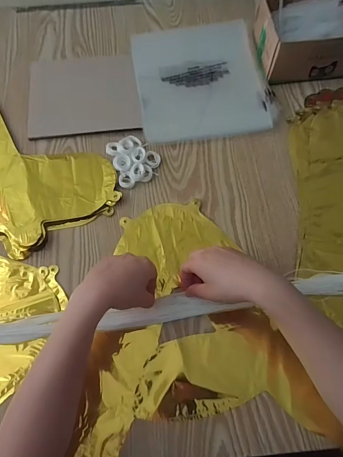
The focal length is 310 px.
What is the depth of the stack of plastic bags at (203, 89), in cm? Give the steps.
Edge pixels: (140, 106), (269, 87)
Physical size ≈ 21.9 cm
Size in pixels = √((269 - 140)² + (106 - 87)²) = 130 px
Depth = focal length · physical size / size in pixels = 310 · 21.9 / 130 = 52.2 cm
